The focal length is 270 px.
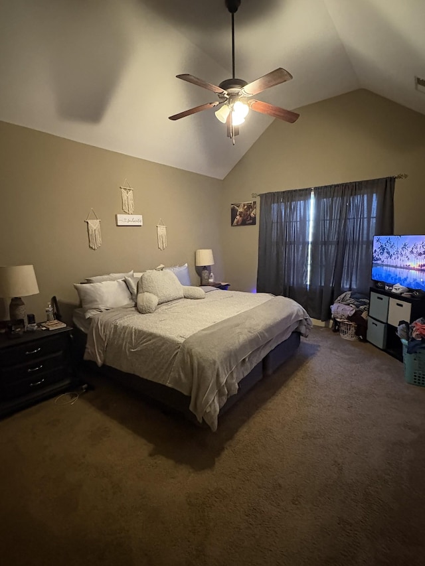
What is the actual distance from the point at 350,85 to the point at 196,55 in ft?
7.26

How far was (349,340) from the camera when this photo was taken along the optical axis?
3764 mm

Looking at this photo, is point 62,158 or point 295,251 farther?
point 295,251

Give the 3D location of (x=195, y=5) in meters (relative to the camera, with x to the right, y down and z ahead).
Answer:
(-0.14, -2.27, 2.19)

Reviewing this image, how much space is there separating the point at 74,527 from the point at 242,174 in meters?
5.07

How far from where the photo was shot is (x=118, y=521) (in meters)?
1.40

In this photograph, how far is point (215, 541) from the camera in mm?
1309

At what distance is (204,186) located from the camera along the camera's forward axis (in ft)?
16.2

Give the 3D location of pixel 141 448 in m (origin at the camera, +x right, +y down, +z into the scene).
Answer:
(-0.50, 1.17, 1.90)

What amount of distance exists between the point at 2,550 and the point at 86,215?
9.67ft

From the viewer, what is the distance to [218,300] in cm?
336

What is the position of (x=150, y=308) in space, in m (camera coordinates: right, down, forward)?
(-0.64, 0.26, 2.78)

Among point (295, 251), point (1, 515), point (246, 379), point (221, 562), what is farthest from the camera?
point (295, 251)

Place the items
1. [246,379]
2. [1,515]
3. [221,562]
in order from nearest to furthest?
[221,562] < [1,515] < [246,379]

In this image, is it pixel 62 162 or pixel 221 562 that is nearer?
pixel 221 562

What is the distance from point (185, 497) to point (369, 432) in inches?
55.7

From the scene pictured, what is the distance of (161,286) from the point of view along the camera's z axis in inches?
125

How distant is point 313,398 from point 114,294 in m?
2.31

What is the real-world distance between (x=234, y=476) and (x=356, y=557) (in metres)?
0.68

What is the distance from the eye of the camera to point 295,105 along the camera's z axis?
13.6 feet

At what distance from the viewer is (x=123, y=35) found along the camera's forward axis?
7.70 feet

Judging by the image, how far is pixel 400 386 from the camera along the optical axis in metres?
2.61

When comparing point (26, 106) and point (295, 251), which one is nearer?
point (26, 106)
